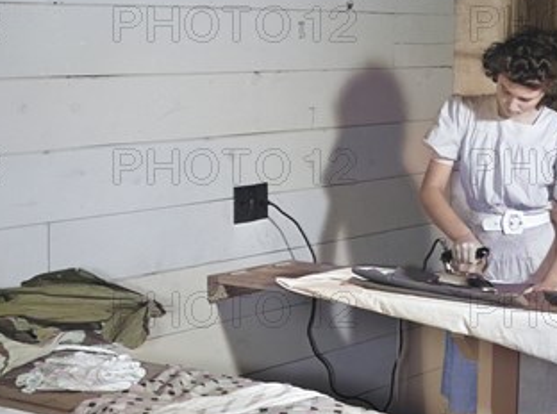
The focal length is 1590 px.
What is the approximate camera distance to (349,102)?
4785mm

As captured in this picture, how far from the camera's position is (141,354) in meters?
4.07

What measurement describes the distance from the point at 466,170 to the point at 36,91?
4.13 feet

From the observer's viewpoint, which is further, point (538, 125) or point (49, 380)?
point (538, 125)

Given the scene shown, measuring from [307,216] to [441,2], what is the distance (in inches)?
37.8

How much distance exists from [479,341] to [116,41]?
1.19 metres

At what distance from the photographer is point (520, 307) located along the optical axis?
375cm

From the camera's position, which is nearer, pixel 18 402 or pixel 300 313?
pixel 18 402

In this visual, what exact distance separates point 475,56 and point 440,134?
3.01 ft

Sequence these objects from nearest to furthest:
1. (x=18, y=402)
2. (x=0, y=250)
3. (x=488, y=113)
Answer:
(x=18, y=402) < (x=0, y=250) < (x=488, y=113)

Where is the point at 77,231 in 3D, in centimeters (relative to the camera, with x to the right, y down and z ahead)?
(-49, 6, 386)

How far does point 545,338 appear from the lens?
371 cm

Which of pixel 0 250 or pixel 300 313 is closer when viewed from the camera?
pixel 0 250

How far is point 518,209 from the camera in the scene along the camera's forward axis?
4.32m

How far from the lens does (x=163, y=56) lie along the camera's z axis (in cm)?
408

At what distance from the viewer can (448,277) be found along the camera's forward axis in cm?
401

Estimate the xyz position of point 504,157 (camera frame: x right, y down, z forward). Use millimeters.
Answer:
(607, -132, 4269)

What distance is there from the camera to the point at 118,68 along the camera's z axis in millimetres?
3949

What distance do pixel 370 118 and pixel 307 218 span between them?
42 centimetres

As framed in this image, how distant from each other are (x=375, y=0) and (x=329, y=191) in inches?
24.0

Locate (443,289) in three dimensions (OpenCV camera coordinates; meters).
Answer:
(0.41, 0.20, 3.89)

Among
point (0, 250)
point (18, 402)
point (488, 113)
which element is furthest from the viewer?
point (488, 113)

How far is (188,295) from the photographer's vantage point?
13.9 ft
